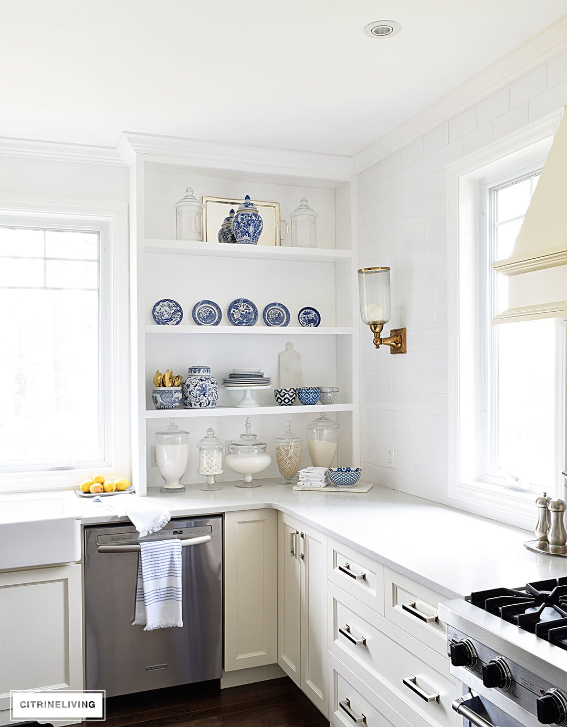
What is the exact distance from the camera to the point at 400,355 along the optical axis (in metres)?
3.18

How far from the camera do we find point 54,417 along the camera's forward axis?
11.1 feet

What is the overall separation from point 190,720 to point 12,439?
162 cm

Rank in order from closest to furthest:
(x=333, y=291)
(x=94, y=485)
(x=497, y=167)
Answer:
1. (x=497, y=167)
2. (x=94, y=485)
3. (x=333, y=291)

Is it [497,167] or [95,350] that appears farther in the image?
[95,350]

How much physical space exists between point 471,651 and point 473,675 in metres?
0.06

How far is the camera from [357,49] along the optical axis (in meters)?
2.30

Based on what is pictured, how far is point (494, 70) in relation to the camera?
2.43 meters

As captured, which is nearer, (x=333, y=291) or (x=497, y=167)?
(x=497, y=167)

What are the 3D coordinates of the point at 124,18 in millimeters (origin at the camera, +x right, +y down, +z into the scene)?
(-516, -1123, 2072)

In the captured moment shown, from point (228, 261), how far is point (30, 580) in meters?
1.90

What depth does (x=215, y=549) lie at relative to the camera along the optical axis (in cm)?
290

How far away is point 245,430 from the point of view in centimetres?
361

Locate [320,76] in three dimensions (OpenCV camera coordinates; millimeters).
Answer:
(146, -1135, 2520)

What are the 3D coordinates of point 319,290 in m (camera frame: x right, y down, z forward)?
(0.21, -0.43, 3.80)

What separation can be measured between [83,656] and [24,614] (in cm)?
32

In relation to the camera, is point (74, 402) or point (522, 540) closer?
point (522, 540)

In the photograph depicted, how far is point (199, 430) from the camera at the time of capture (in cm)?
353

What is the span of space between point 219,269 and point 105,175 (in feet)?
2.55

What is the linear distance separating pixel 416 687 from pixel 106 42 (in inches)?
92.9

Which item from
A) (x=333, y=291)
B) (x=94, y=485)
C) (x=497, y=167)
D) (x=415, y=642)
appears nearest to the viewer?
(x=415, y=642)

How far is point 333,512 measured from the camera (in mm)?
2764

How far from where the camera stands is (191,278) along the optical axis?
351cm
